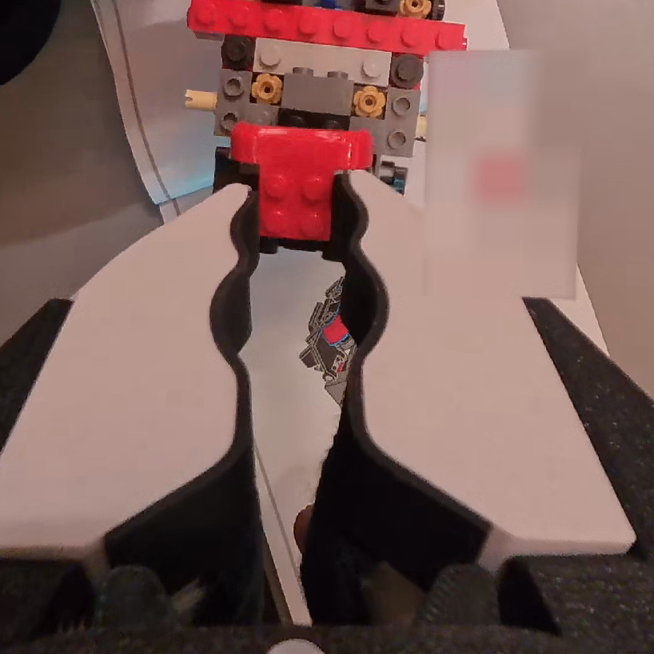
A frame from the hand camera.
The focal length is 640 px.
Compute the depth of the open instruction booklet located at (x=145, y=85) in camera coordinates. Close to 21.1 cm.
Is the spot at pixel (x=203, y=143) nearer the camera than the spot at pixel (x=135, y=440) is? Nope
From this vantage point, how far off is the spot at pixel (x=153, y=457)? 7.4 cm from the camera.
distance the open instruction booklet located at (x=145, y=85) and the spot at pixel (x=135, y=440) Straight line: 17.2 cm.
Which of these two is further from the camera: the spot at pixel (x=348, y=300), the spot at pixel (x=390, y=551)? That's the spot at pixel (x=348, y=300).
Please compare the spot at pixel (x=274, y=384) and the spot at pixel (x=193, y=24) and say which is nearer to the camera. The spot at pixel (x=193, y=24) is closest.
